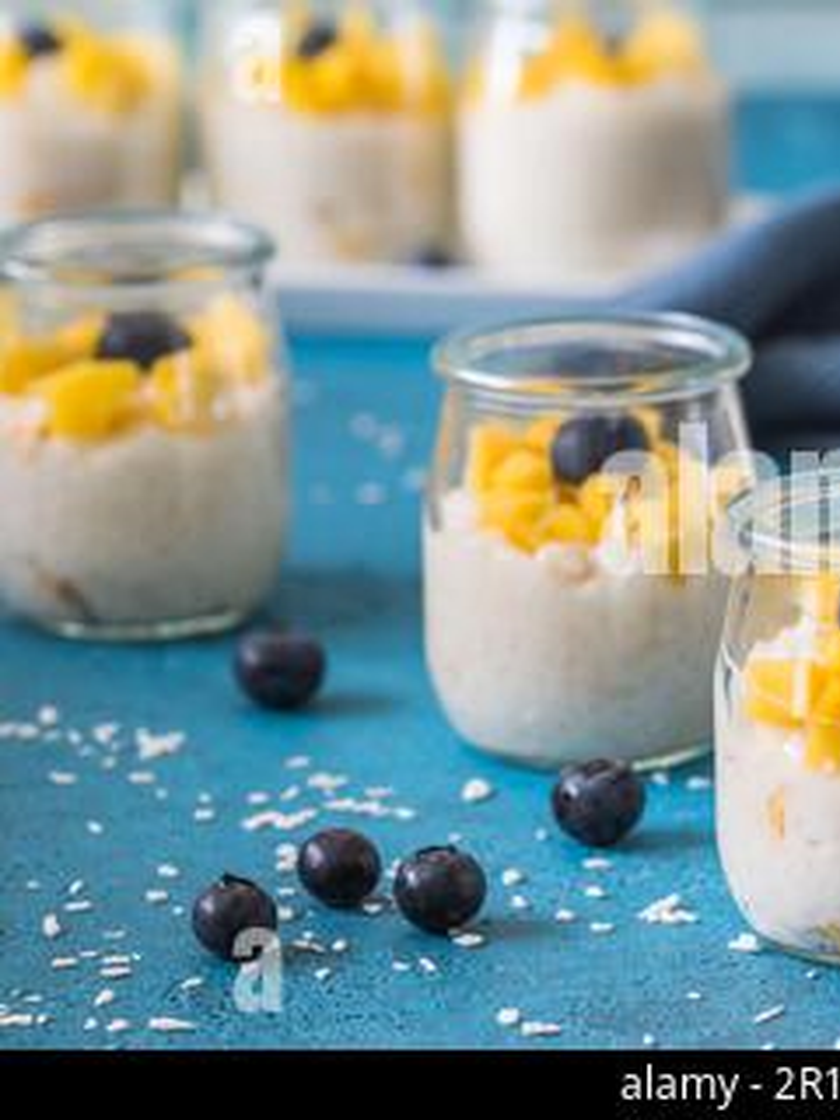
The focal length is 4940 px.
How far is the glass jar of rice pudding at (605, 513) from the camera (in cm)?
93.6
